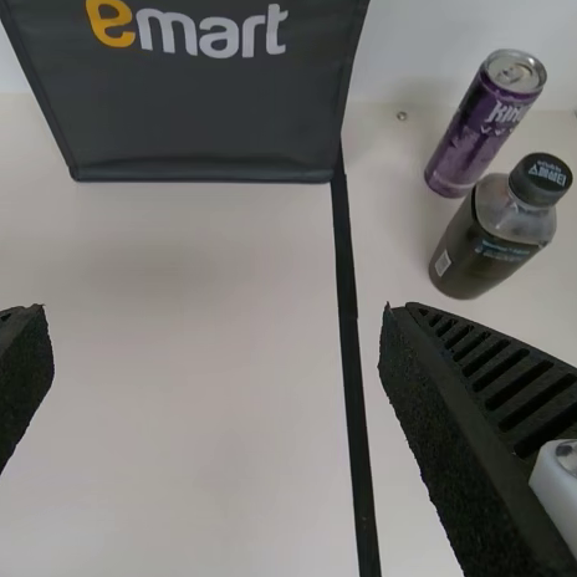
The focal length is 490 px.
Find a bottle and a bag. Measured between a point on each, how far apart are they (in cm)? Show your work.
Bottle: at (494, 233), depth ≈ 39.0 cm
Bag: at (212, 126), depth ≈ 46.7 cm
Difference in the image plane ≈ 25.8 cm
Depth difference = 46.7 − 39.0 = 7.7 cm
Straight-line distance = √(difference in the image plane² + depth difference²) = √(25.8² + 7.7²) = 26.9 cm
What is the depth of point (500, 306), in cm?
49.2
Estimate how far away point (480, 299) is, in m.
0.495
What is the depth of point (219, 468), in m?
0.417
